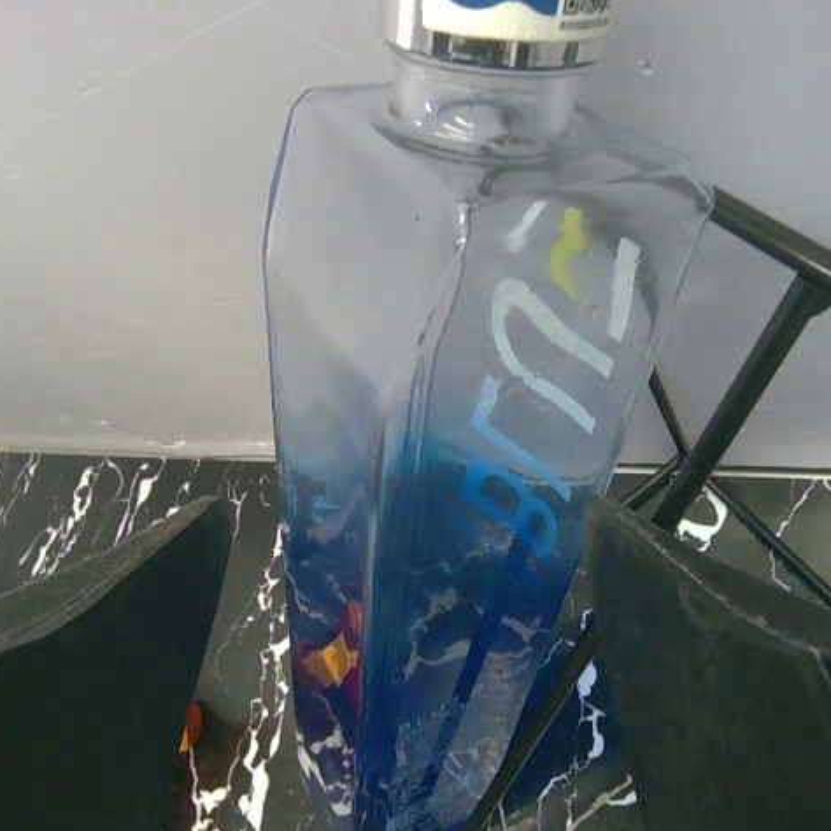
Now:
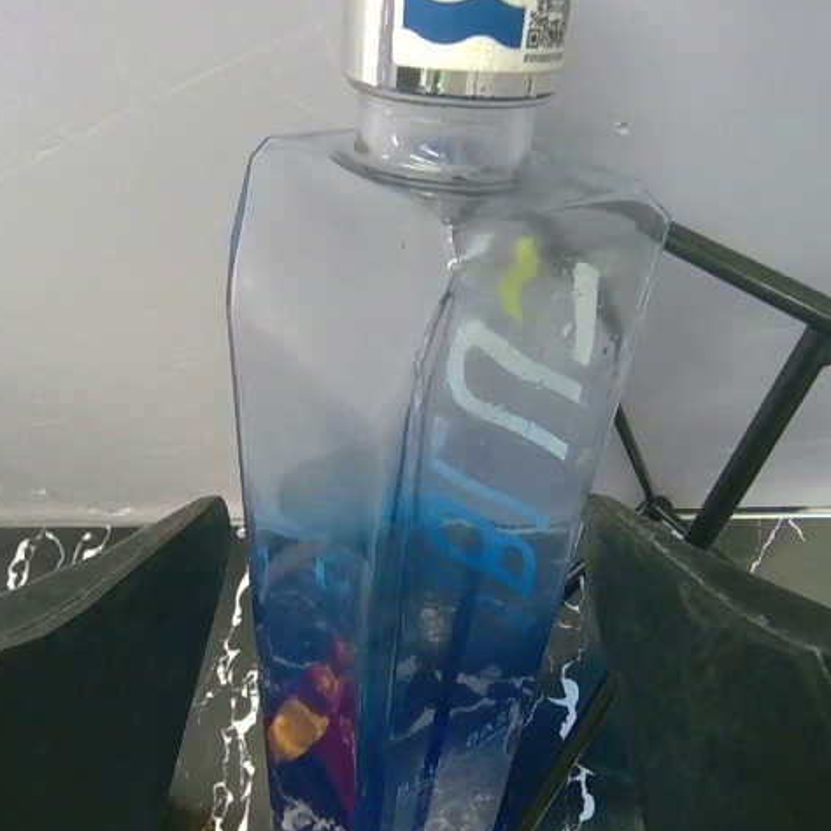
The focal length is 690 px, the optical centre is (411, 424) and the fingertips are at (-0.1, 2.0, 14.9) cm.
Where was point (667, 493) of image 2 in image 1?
[699, 448]
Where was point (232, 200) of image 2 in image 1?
[273, 150]
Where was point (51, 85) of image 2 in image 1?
[91, 25]
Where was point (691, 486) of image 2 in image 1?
[724, 442]
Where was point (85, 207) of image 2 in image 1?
[129, 147]
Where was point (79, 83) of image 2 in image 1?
[118, 23]
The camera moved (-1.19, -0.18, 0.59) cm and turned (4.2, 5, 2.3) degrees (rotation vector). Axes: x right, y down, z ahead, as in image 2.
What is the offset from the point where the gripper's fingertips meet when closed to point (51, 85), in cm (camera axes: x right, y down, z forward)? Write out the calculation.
Match in image 1: (91, 25)
Lens distortion: small
With the camera's turn undone = (91, 25) rotated by (-4.2, -5, -2.3) degrees = (14, 88)
Disparity in x = 14 − 51 = -37 px
Pixels from centre = 14 − 411 = -397 px
Depth = (focal length × move right − pixels from centre × move ahead) ÷ disparity = (690 × (-1.19) − (-397) × 0.59) ÷ (-37) = (-821.1 − (-234.23)) ÷ (-37) = -586.87 ÷ (-37) = 15.9 cm
Right of the camera = (x − centre x) × depth ÷ focal length = (51 − 411) × 15.9 ÷ 690 = -8.3 cm
Down from the camera = (y − centre y) × depth ÷ focal length = (85 − 424) × 15.9 ÷ 690 = -7.8 cm
From the fingertips = (right, down, depth) − fingertips = (-8.3, -7.8, 15.9) − (-0.1, 2.0, 14.9) = (-8.2, -9.8, 1.0) cm
Is that point where the fingertips would close? no
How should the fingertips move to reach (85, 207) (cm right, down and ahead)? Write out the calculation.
Match in image 1: (129, 147)
Lens distortion: small
With the camera's turn undone = (129, 147) rotated by (-4.2, -5, -2.3) degrees = (54, 207)
Disparity in x = 54 − 85 = -31 px
Pixels from centre = 54 − 411 = -357 px
Depth = (focal length × move right − pixels from centre × move ahead) ÷ disparity = (690 × (-1.19) − (-357) × 0.59) ÷ (-31) = (-821.1 − (-210.63)) ÷ (-31) = -610.47 ÷ (-31) = 19.7 cm
Right of the camera = (x − centre x) × depth ÷ focal length = (85 − 411) × 19.7 ÷ 690 = -9.3 cm
Down from the camera = (y − centre y) × depth ÷ focal length = (207 − 424) × 19.7 ÷ 690 = -6.2 cm
From the fingertips = (right, down, depth) − fingertips = (-9.3, -6.2, 19.7) − (-0.1, 2.0, 14.9) = (-9.2, -8.2, 4.8) cm
Is that point where the fingertips would close? no
